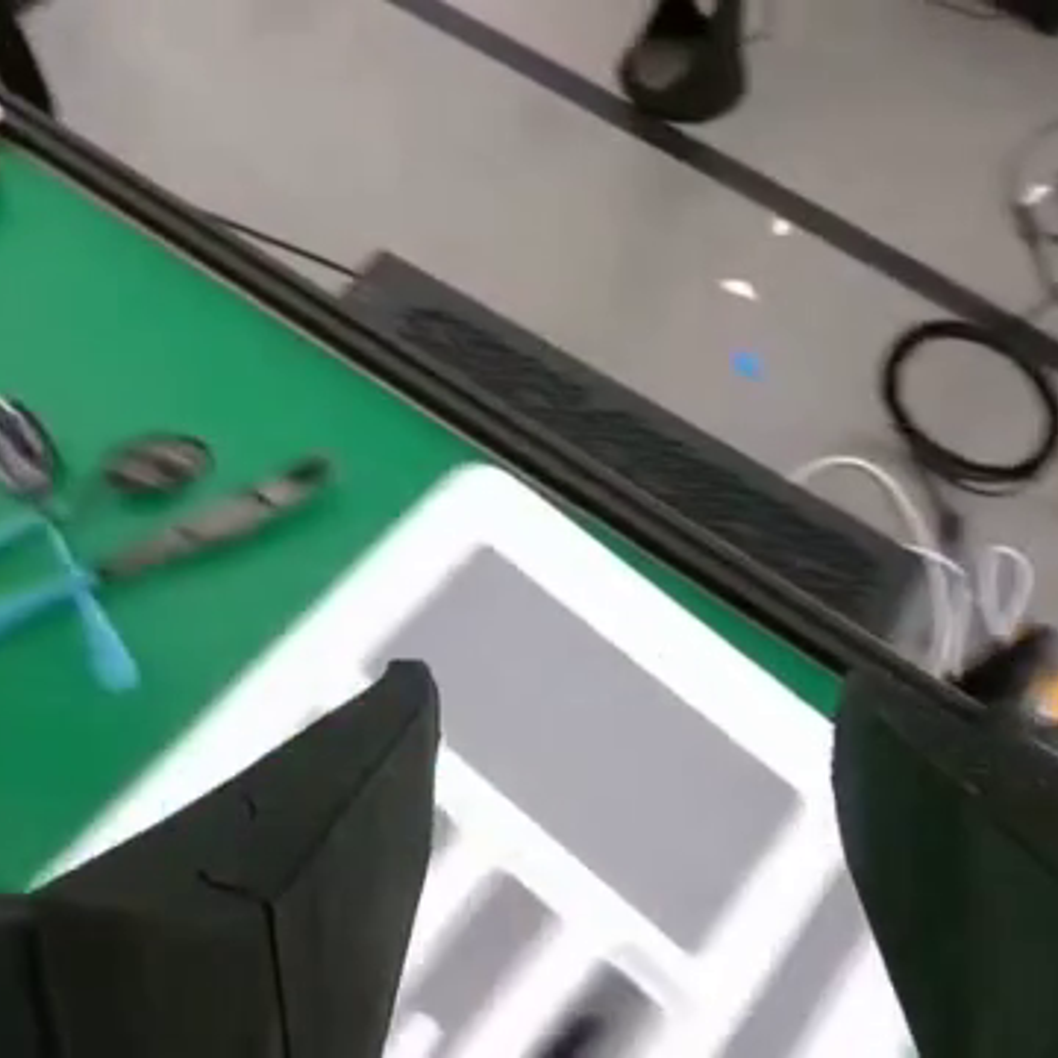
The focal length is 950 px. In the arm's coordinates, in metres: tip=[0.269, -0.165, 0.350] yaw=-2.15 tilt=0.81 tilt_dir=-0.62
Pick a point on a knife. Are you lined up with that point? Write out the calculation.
Knife: at (224, 524)
Where the gripper would land if it went straight down: (540, 912)
Gap right in the image ≈ -0.165 m
Gap up in the image ≈ 0.186 m
Image right, in the arm's axes = (cos(yaw), sin(yaw)) = (cos(-2.15), sin(-2.15)) = (-0.547, -0.837)
Image up, in the arm's axes = (-sin(yaw), cos(yaw)) = (0.837, -0.547)
Move = gap right * image right + gap up * image up = -0.165 * (-0.547, -0.837) + 0.186 * (0.837, -0.547) = (0.246, 0.036) m
Target = tip + move = (0.269, -0.165) + (0.246, 0.036) = (0.515, -0.129) m
Length of the move = sqrt(0.246^2 + 0.036^2) = 0.249 m
Lined up (within 0.02 m)? 0.249 >= 0.02, so no
